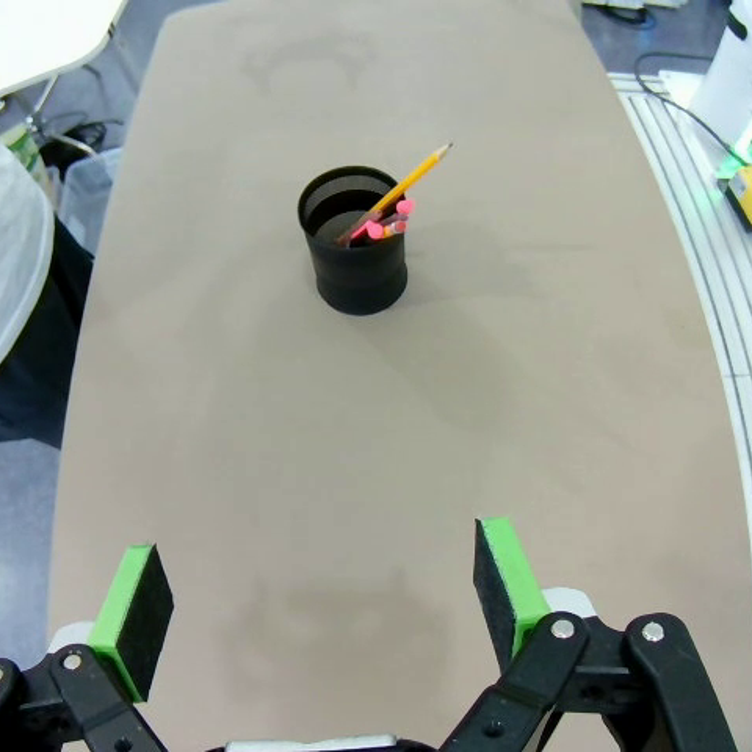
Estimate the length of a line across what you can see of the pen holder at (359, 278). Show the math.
Physical span ≈ 12.5 cm
Edge pixels: (342, 168), (364, 314)
Span in the image = sqrt((364 - 342)^2 + (314 - 168)^2) = 148 px
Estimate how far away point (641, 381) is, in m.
0.43
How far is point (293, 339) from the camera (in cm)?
49.5
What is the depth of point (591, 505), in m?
0.40
